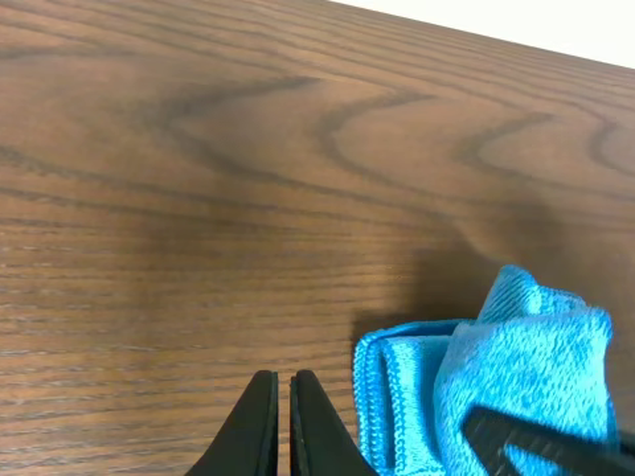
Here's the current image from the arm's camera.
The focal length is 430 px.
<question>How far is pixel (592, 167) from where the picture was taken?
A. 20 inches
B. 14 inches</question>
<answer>B</answer>
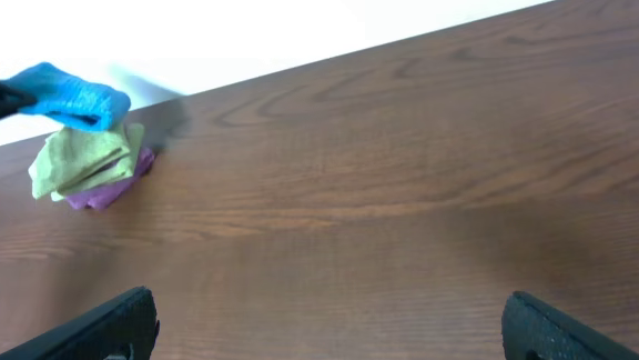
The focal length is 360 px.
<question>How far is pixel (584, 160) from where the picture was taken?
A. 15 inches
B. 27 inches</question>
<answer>A</answer>
